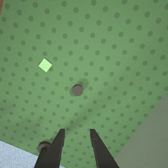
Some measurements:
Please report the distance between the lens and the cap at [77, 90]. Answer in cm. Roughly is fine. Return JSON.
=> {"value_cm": 44}
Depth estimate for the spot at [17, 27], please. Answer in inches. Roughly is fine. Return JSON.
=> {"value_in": 15}
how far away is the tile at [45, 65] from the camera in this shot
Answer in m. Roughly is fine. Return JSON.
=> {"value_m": 0.42}
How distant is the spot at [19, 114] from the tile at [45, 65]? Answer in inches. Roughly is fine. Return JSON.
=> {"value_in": 13}
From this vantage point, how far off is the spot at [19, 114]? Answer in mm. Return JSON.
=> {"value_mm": 474}
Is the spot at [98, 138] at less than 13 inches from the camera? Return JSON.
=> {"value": true}
